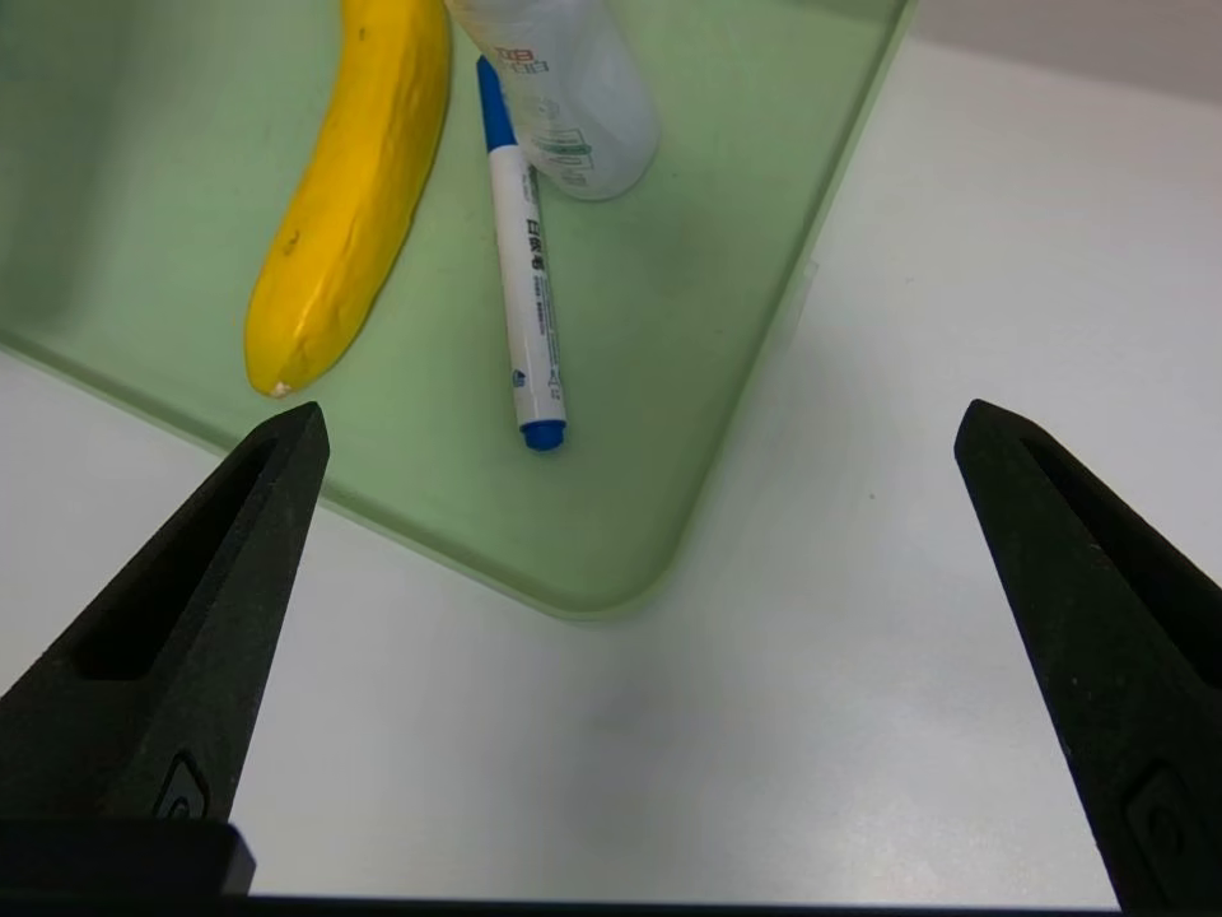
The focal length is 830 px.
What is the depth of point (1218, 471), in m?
0.241
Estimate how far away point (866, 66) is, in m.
0.280
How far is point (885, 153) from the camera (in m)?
0.277
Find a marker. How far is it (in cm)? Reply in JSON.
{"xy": [525, 263], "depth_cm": 28.2}
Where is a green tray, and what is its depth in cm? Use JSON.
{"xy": [145, 99], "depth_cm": 34.8}
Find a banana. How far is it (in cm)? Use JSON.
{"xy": [337, 240], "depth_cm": 27.8}
